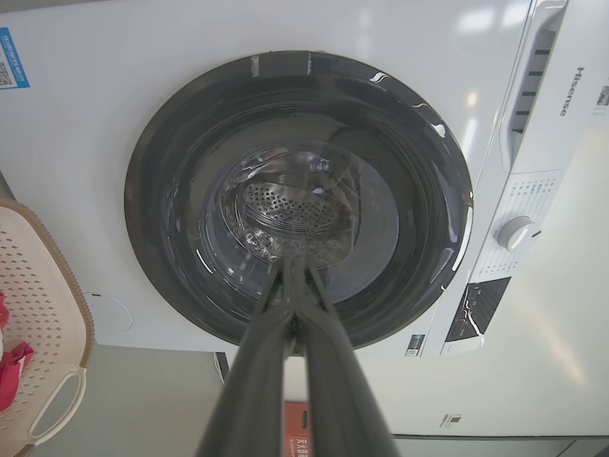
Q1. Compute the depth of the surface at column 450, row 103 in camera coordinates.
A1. 16.7 in.

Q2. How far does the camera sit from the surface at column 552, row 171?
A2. 19.5 in.

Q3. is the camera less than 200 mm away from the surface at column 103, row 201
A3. No.

